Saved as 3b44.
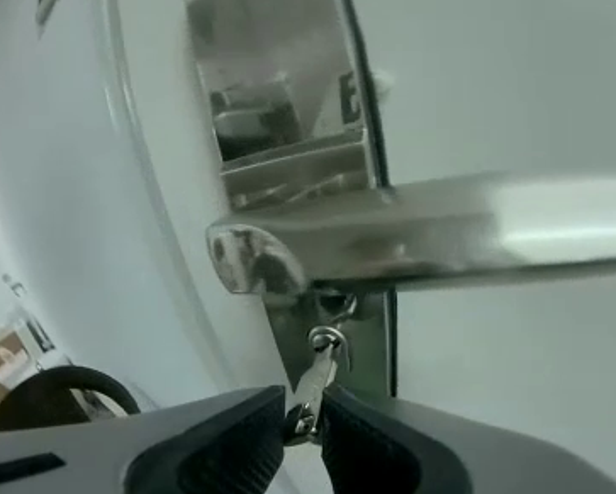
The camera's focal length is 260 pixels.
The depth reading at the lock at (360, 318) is 12.1 cm.
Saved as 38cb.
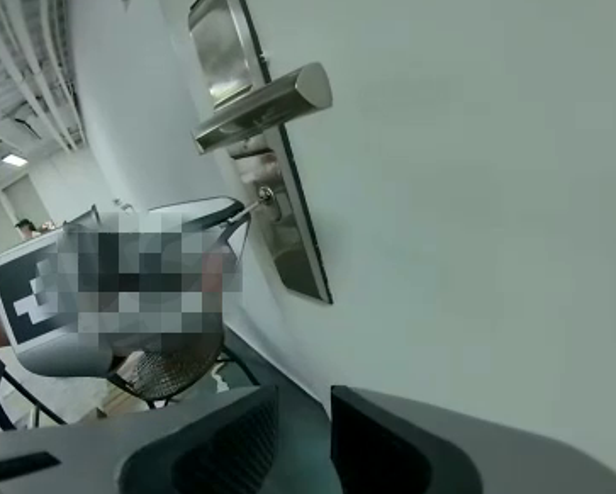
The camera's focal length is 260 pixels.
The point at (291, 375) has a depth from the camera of 98.9 cm.
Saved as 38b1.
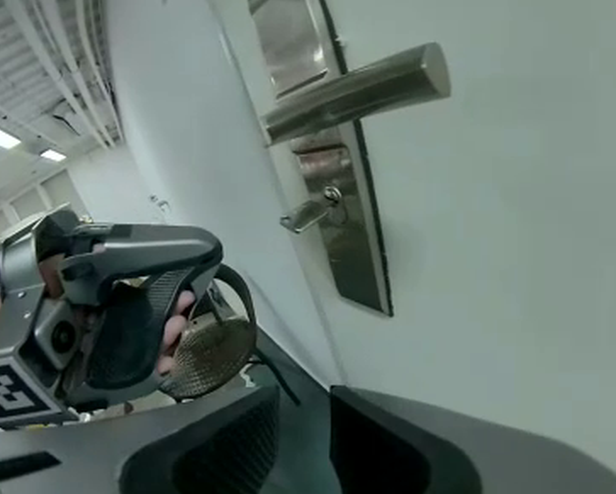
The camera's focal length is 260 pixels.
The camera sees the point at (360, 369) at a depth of 41.2 cm.
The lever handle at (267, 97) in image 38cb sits 11.1 cm from the camera.
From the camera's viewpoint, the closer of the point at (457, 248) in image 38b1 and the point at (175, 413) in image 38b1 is the point at (175, 413) in image 38b1.
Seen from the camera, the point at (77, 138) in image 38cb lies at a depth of 334.6 cm.
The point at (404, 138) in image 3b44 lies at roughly 9.6 cm from the camera.
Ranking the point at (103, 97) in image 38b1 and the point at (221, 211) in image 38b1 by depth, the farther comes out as the point at (103, 97) in image 38b1.
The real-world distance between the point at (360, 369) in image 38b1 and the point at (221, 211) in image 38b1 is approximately 69.8 cm.
